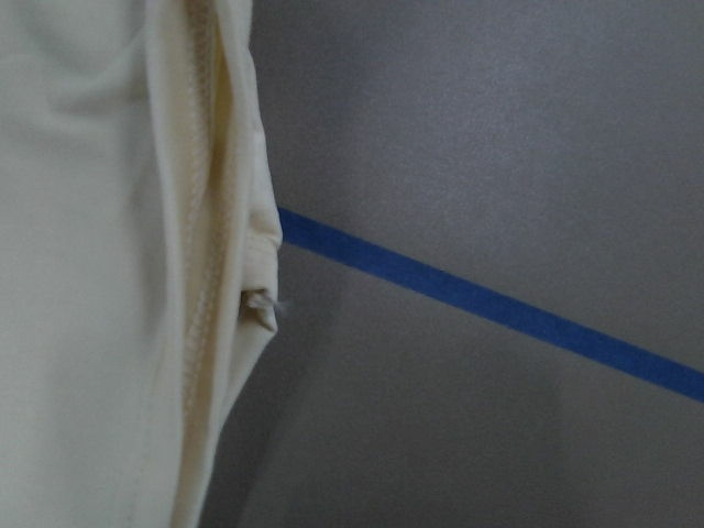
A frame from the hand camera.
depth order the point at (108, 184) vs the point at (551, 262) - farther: The point at (551, 262).
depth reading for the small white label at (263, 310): 15.8 centimetres.
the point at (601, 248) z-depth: 18.2 centimetres.
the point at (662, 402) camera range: 17.6 centimetres.
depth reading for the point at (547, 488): 16.6 centimetres.
